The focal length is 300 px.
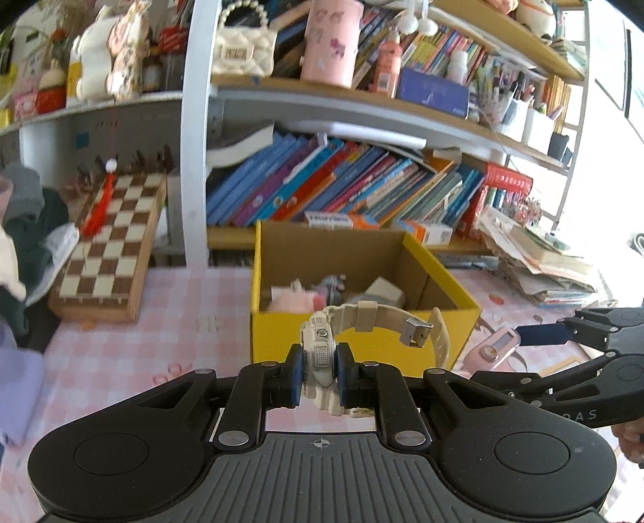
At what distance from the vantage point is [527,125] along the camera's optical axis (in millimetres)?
509

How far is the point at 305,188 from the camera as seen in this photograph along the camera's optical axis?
0.572m

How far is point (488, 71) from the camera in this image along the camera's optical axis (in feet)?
1.526

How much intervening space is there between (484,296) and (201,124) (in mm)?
610

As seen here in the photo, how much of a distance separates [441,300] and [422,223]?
32.5 centimetres

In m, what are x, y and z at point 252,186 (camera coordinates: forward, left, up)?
(0.548, 0.136, 0.174)

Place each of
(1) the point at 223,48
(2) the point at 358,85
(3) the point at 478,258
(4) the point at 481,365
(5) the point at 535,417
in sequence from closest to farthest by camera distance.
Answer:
(5) the point at 535,417
(4) the point at 481,365
(1) the point at 223,48
(2) the point at 358,85
(3) the point at 478,258

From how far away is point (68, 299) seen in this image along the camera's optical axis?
0.303m

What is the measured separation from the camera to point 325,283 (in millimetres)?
453

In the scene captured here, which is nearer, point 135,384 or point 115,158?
point 135,384

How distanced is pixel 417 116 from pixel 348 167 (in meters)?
0.191

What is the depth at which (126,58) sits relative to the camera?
285 mm

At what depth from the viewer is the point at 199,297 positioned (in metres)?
0.434

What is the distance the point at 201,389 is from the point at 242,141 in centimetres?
47.1

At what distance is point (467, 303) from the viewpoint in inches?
12.28

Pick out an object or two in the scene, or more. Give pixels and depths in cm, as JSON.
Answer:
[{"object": "chessboard box", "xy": [113, 249], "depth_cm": 36.2}, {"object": "cream-white wristwatch", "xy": [322, 353], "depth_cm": 12.7}, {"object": "open yellow cardboard box", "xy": [278, 334], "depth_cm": 25.6}]

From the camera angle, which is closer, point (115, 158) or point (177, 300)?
point (177, 300)

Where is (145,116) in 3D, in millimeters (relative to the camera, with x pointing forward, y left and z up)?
(574, 442, 400)
